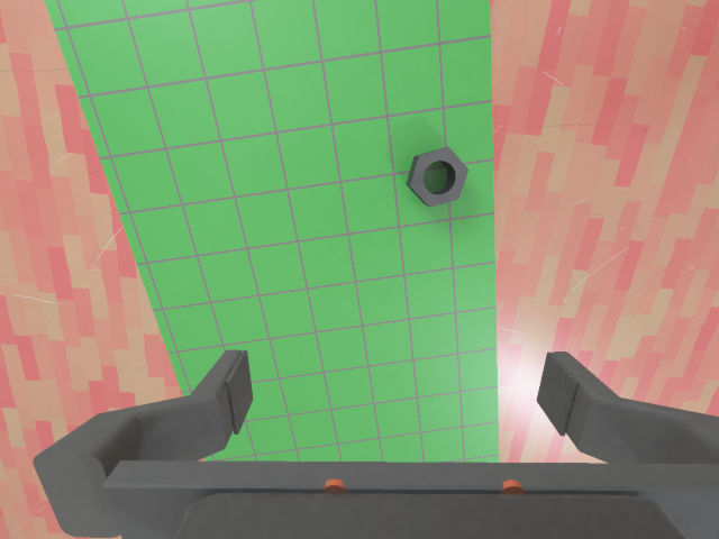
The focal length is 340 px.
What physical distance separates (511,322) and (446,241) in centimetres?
8.5

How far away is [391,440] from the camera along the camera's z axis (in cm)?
28.8

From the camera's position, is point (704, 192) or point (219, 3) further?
point (704, 192)

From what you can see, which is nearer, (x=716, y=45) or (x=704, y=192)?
(x=716, y=45)

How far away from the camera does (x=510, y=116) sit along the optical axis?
21.7 centimetres

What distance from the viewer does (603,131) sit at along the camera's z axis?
0.221 m

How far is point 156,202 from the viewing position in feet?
0.736

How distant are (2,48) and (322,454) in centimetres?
34.8

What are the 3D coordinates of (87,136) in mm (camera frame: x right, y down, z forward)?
(-170, -83, 213)

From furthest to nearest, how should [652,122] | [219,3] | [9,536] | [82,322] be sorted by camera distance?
[9,536] > [82,322] > [652,122] > [219,3]

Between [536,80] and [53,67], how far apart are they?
291 millimetres

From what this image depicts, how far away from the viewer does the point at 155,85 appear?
0.670 feet

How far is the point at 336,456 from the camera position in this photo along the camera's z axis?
11.47 inches

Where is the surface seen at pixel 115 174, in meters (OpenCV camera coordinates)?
(-0.157, -0.061, 0.218)

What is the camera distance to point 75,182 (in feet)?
0.723

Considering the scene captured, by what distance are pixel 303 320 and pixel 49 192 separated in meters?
0.186

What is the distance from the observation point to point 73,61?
0.653 ft

